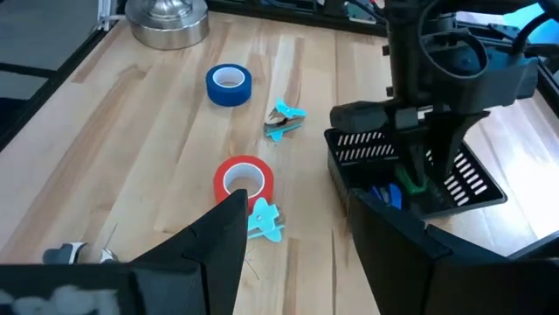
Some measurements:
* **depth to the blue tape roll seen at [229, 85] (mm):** 383
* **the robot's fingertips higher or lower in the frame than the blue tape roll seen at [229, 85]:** lower
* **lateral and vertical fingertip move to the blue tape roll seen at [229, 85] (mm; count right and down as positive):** -77, -11
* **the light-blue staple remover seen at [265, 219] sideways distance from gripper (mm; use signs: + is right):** -23
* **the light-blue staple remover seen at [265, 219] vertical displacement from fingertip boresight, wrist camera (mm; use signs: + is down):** 84
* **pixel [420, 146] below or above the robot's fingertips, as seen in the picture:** above
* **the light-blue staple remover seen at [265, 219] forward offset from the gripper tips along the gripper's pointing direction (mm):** 121
